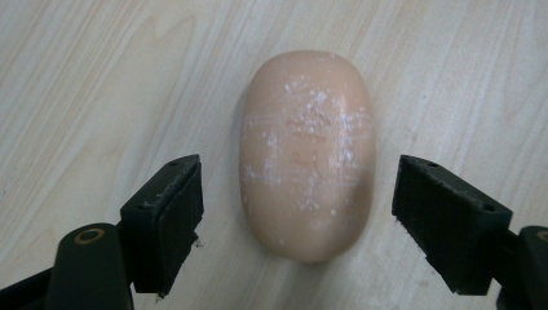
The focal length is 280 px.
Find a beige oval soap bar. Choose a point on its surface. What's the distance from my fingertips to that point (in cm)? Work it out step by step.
Where the fingertips would meet: pixel (299, 171), depth ≈ 11.2 cm
Beige oval soap bar: pixel (306, 140), depth ≈ 11.3 cm
Forward = object depth − fingertip depth = 11.3 − 11.2 = 0.1 cm
Right of the fingertips ≈ 0.3 cm
Down from the fingertips ≈ -1.2 cm
Distance = √(forward² + right² + down²) = √(0.1² + 0.3² + (-1.2)²) = 1.2 cm
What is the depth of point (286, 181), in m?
0.112
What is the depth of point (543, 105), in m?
0.132
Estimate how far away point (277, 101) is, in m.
0.117
